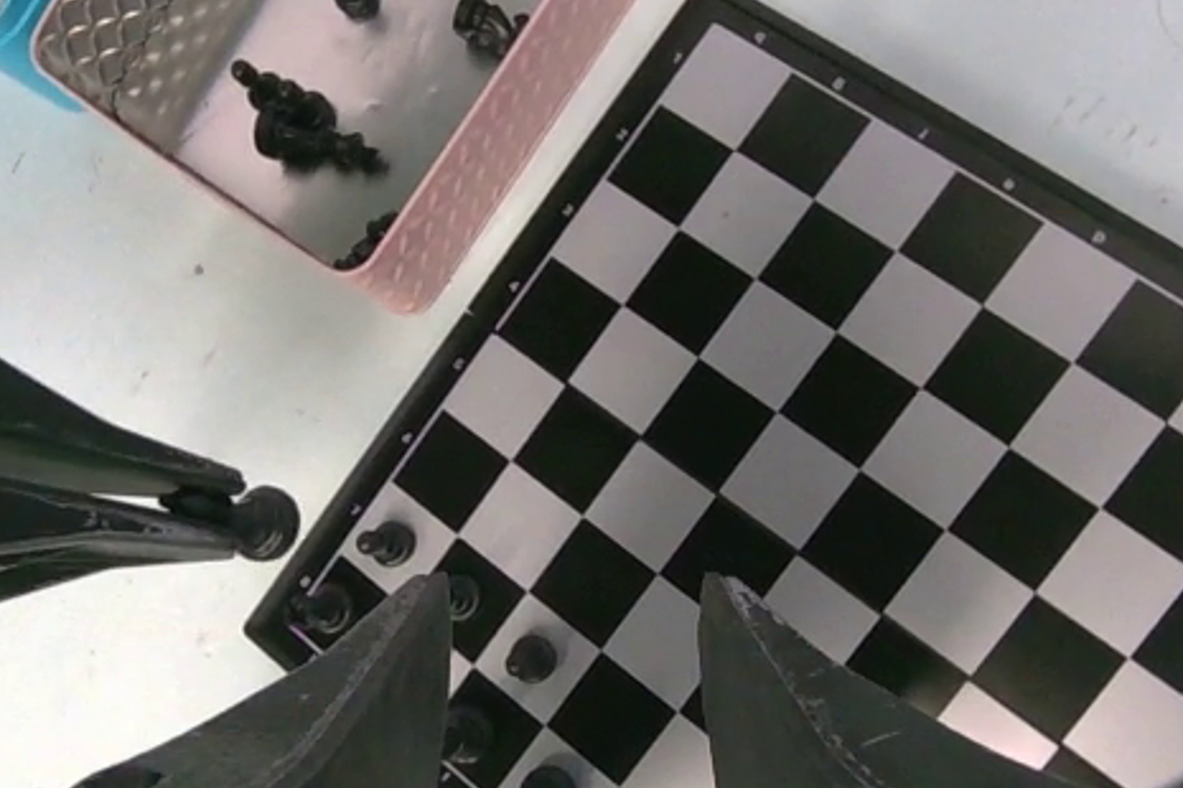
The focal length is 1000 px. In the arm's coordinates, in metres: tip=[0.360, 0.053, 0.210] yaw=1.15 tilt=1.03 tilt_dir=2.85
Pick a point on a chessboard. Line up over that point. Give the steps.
Chessboard: at (810, 349)
Spot straight below the gripper: (696, 603)
Error right in the picture ~ 0.039 m
Error up in the picture ~ 0.080 m
Picture right, in the arm's axes = (cos(yaw), sin(yaw)) = (cos(1.15), sin(1.15)) = (0.408, 0.913)
Picture up, in the arm's axes = (-sin(yaw), cos(yaw)) = (-0.913, 0.408)
Move = error right * picture right + error up * picture up = 0.039 * (0.408, 0.913) + 0.080 * (-0.913, 0.408) = (-0.057, 0.068) m
Goal = tip + move = (0.360, 0.053) + (-0.057, 0.068) = (0.303, 0.121) m
Distance to move = sqrt((-0.057)**2 + 0.068**2) = 0.089 m
Already lined up (within 0.02 m)? 0.089 >= 0.02, so no
